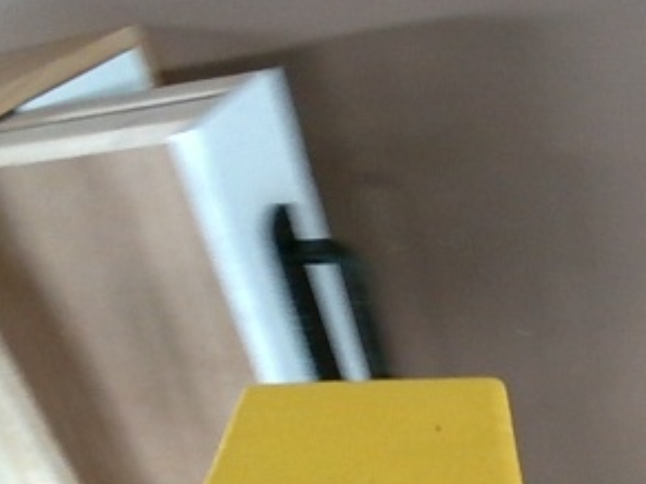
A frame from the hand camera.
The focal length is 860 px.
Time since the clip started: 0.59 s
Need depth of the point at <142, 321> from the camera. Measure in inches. 15.7
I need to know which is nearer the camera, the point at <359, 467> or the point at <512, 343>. point at <359, 467>
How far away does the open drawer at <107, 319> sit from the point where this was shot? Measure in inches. 16.0
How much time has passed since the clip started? 0.59 seconds have passed since the clip started.
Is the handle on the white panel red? No, it's black.
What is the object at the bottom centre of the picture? A yellow gripper part
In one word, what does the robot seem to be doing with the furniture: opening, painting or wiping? Opening
